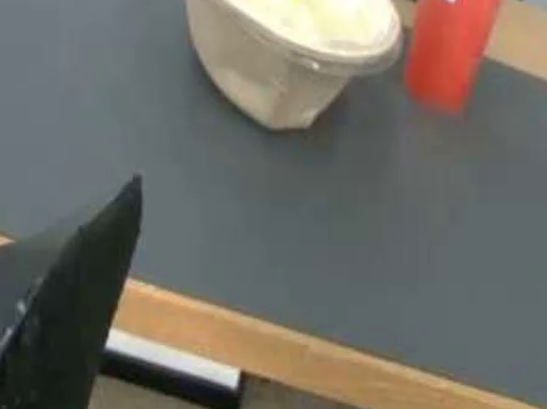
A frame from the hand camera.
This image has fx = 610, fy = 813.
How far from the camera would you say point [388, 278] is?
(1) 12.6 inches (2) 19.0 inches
1
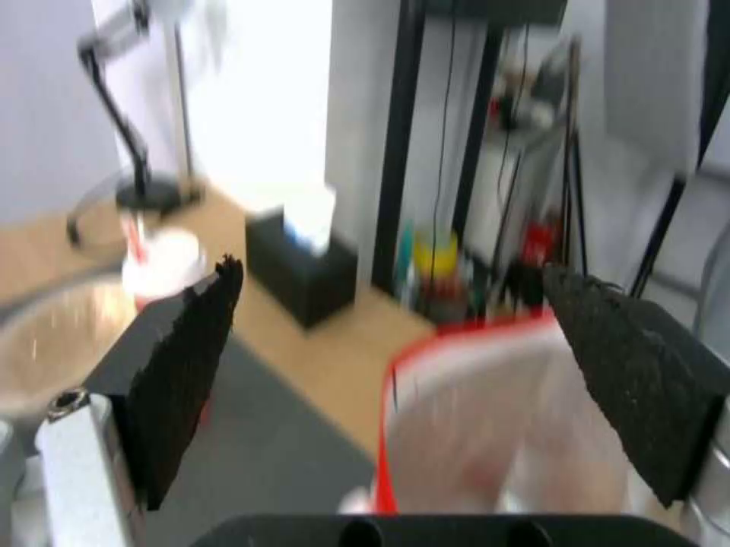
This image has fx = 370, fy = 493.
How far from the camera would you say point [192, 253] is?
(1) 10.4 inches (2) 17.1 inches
2
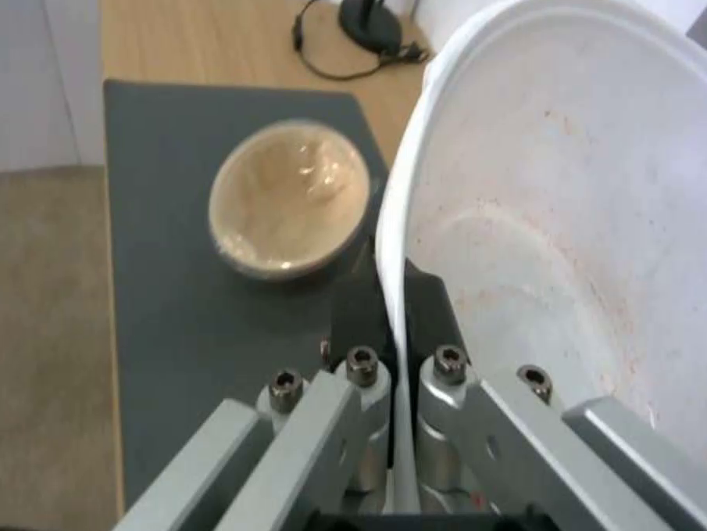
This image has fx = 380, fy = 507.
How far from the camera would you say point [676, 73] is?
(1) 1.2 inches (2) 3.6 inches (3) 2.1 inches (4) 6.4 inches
4
